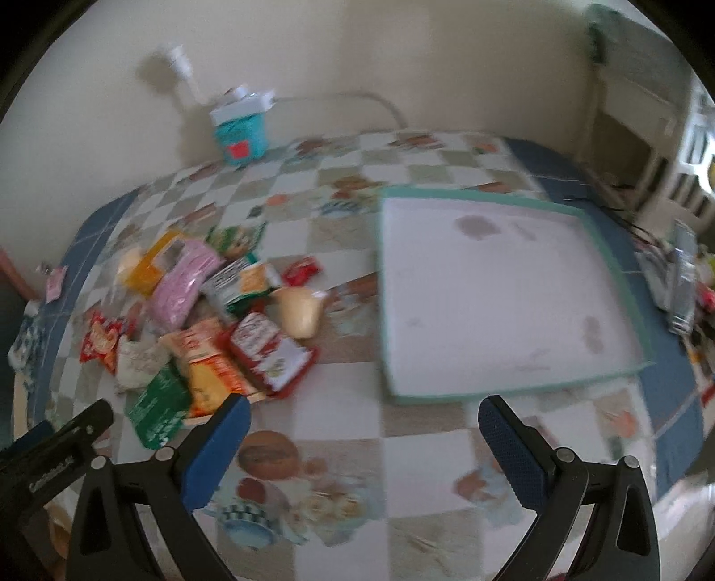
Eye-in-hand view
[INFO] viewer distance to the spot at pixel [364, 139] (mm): 428
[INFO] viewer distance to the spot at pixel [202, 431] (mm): 75
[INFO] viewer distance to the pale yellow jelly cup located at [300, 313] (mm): 212
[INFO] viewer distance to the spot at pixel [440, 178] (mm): 349
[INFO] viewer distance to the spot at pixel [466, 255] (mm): 268
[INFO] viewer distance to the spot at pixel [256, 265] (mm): 243
